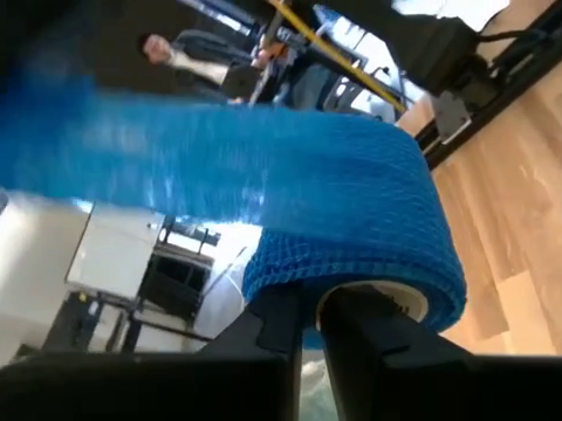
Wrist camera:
**I want to know how far the bandage at (340,199) is from the camera. (Unit: feet)**
0.3

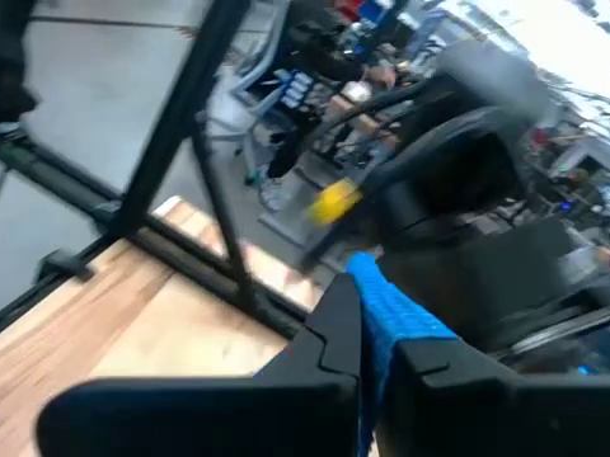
**I want to know how far the point at (122,245) is from the camera. (Unit: feet)**
2.1

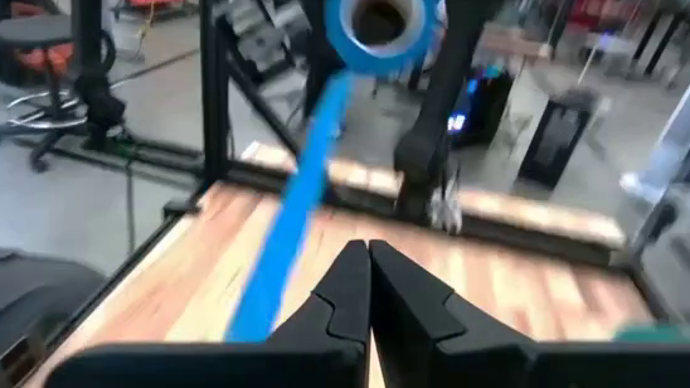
**I want to know how far the hanging blue bandage at (379,18) is from the camera. (Unit: feet)**
0.6

